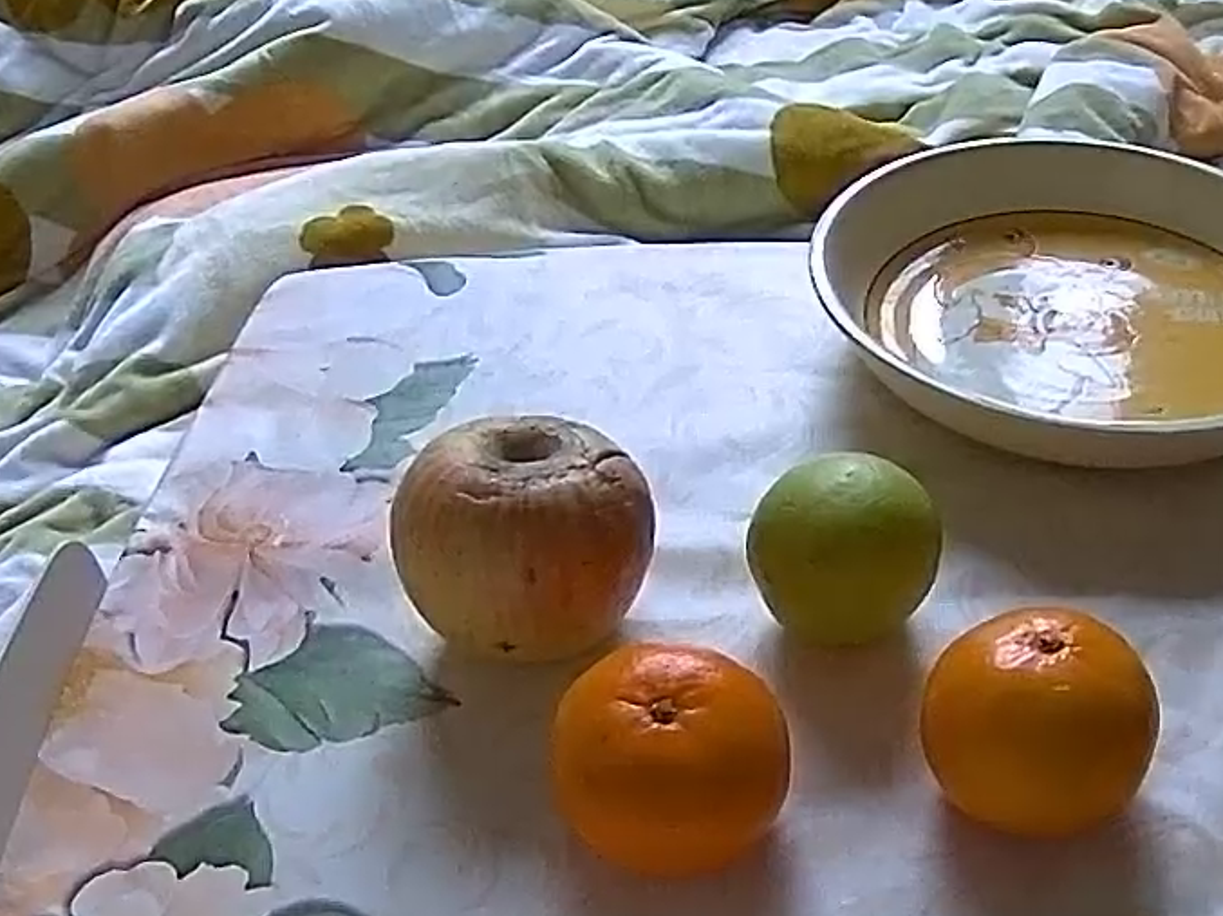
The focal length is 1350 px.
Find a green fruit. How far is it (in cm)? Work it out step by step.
Location: (844, 532)
Opposite edges: (746, 550), (940, 550)
Size in pixels = 940 − 746 = 194 px
Real size ≈ 5.1 cm
Depth = focal length × real size / size in pixels = 1350 × 5.1 / 194 = 35.5 cm
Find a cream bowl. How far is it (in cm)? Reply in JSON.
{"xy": [945, 188], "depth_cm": 50.8}
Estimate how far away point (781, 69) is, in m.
1.087
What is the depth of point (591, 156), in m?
0.879
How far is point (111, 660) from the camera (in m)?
0.367
